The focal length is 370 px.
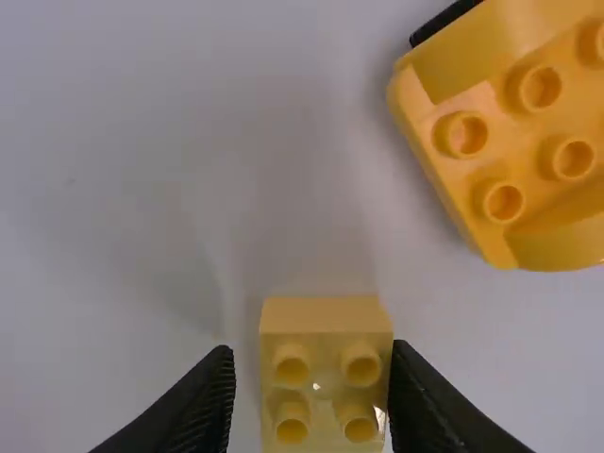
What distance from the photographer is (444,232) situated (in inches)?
4.03

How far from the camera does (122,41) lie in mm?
86

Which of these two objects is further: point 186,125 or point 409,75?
point 186,125

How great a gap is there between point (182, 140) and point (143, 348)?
2.42 inches

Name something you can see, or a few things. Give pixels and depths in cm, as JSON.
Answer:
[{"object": "small yellow four-stud brick", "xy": [326, 369], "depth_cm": 8.6}]

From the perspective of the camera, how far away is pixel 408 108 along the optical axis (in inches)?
2.90

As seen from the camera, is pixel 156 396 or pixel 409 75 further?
pixel 156 396

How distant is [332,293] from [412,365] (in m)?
0.034

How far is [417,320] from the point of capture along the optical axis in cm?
10.9

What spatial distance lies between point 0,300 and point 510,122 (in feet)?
0.444

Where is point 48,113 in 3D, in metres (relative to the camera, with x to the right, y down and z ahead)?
(-0.064, -0.029, 0.089)

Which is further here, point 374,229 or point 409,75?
point 374,229

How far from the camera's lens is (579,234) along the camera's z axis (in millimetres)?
72

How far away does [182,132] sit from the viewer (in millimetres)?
92

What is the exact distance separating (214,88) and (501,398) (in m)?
0.126

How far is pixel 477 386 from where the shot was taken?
0.381ft

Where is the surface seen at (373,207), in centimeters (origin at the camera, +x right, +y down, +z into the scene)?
(1.7, -0.6, 9.9)

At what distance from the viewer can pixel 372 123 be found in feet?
0.308
